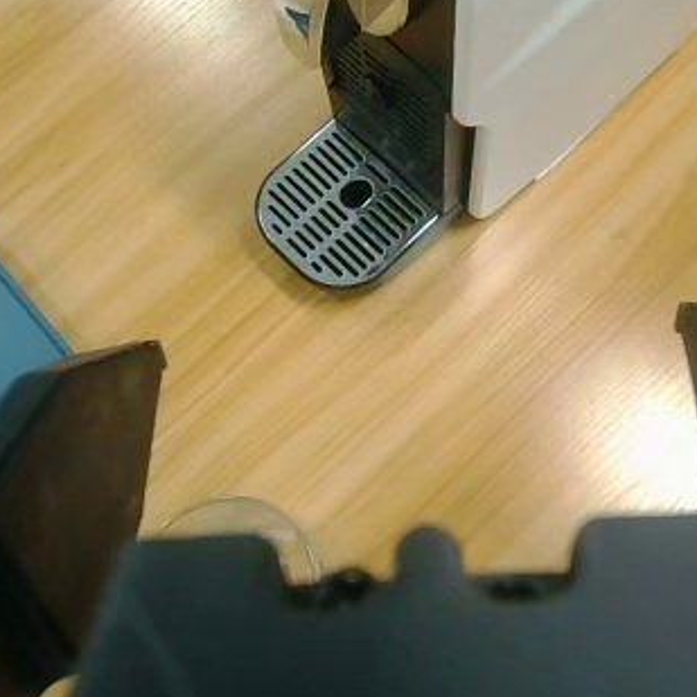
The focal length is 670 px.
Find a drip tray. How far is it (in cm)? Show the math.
Position in the image: (339, 213)
Edge pixels: (287, 160), (392, 265)
Size in pixels = sqrt((392 - 287)**2 + (265 - 160)**2) = 148 px
True size ~ 8.2 cm
Depth = focal length * true size / size in pixels = 670 * 8.2 / 148 = 37.1 cm
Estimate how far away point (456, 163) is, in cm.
31.4
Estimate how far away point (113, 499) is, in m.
0.101
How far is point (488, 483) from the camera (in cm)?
34.7
